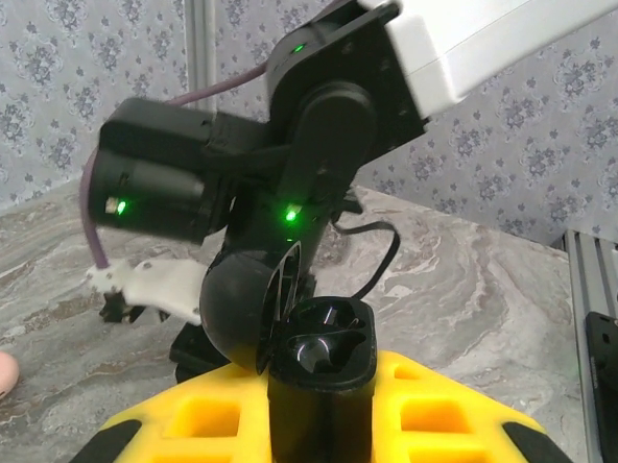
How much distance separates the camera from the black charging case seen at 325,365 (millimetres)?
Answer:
73
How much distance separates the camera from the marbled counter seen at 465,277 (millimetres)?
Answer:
531
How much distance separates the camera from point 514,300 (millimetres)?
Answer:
506
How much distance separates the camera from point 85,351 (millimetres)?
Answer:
378
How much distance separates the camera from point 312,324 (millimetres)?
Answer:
79
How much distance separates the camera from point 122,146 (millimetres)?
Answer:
188
